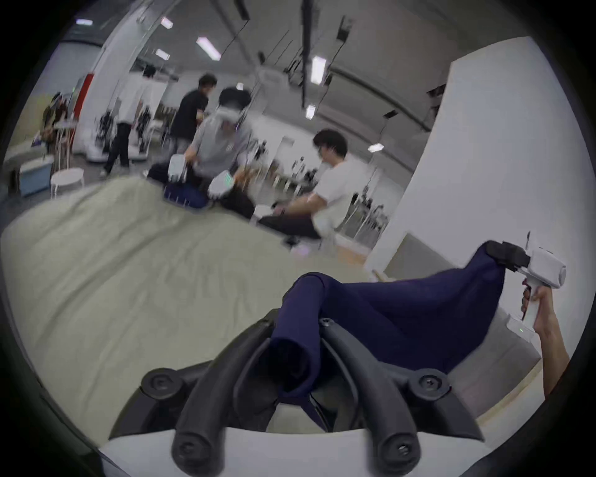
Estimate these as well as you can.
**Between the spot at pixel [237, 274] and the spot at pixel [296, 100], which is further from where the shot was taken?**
The spot at pixel [296, 100] is more distant.

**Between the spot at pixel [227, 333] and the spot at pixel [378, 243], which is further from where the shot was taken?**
The spot at pixel [378, 243] is more distant.

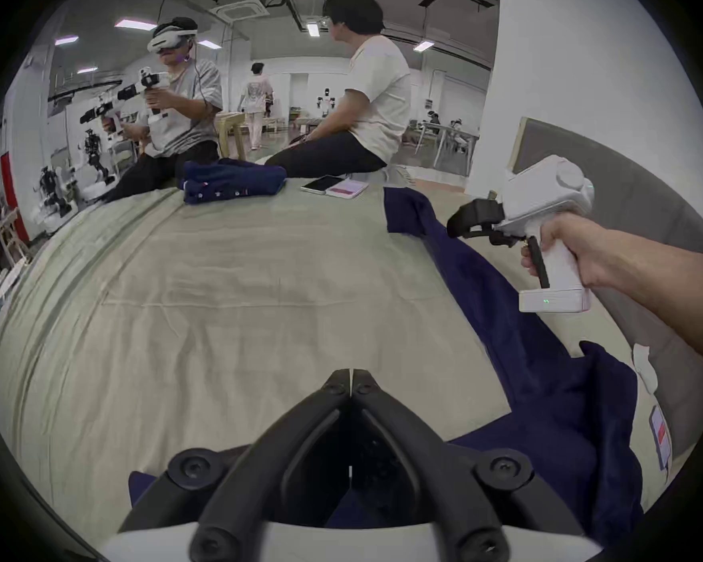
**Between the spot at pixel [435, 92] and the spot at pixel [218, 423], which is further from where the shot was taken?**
The spot at pixel [435, 92] is more distant.

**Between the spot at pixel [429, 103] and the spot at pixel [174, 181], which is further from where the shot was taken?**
The spot at pixel [429, 103] is more distant.

